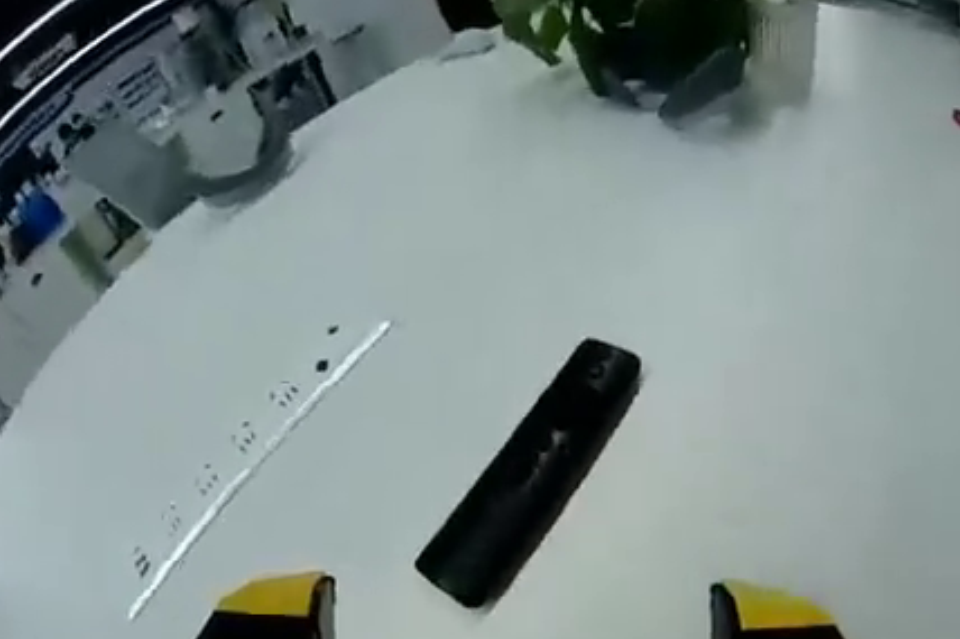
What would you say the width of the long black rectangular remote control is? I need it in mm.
Roughly 40 mm.

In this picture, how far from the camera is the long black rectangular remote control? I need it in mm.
It's about 215 mm away.

